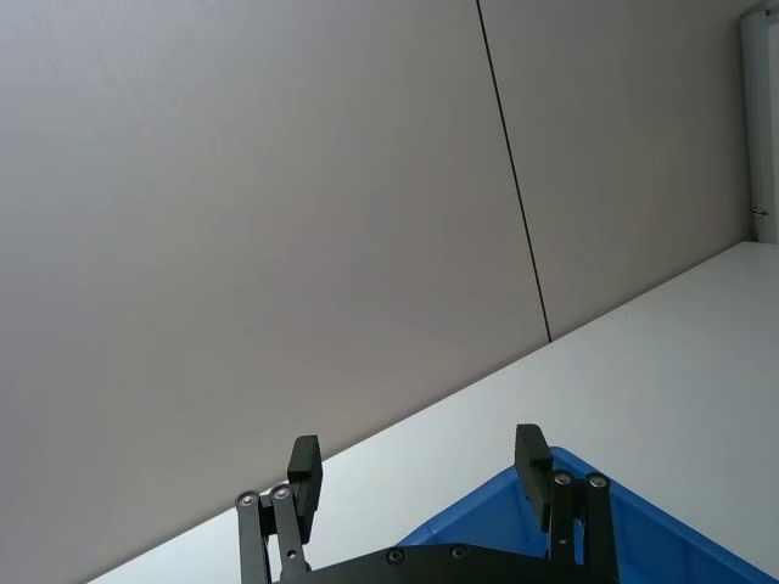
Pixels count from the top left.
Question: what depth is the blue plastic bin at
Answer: About 310mm.

